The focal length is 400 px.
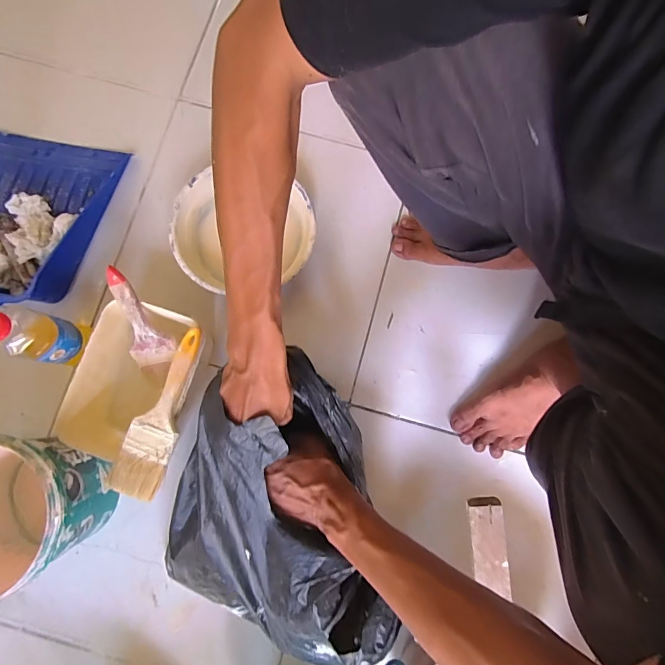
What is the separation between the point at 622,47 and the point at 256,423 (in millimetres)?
354

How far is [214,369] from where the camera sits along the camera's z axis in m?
0.598

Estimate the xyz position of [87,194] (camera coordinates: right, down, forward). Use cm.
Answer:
(-37.9, -21.3, 62.1)

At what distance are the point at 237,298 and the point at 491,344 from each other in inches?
16.22

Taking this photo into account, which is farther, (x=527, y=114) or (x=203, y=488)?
(x=203, y=488)

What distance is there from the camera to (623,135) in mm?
223

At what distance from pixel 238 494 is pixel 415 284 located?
38.8 centimetres

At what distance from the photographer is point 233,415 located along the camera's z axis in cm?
37.7

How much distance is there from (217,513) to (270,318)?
0.748 ft

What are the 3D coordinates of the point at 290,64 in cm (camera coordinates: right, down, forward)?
(-2.8, -17.7, 26.6)

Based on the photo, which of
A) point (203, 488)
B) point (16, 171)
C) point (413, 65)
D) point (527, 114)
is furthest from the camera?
point (16, 171)

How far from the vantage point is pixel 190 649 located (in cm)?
53.9

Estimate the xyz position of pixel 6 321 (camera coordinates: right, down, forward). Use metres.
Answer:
(-0.344, -0.011, 0.424)

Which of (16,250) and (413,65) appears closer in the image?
(413,65)

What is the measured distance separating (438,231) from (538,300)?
203 millimetres

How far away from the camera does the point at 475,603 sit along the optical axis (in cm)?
27.8

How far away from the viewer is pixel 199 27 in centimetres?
91.5

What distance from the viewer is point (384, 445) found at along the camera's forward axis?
1.887 ft

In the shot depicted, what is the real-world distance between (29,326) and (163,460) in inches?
8.64

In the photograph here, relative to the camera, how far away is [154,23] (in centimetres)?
90.6

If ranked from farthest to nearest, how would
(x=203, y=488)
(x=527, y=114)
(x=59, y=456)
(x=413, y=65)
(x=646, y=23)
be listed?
(x=59, y=456) > (x=203, y=488) > (x=527, y=114) > (x=413, y=65) > (x=646, y=23)

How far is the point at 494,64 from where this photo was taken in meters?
0.278

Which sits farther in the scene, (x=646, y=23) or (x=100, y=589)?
(x=100, y=589)
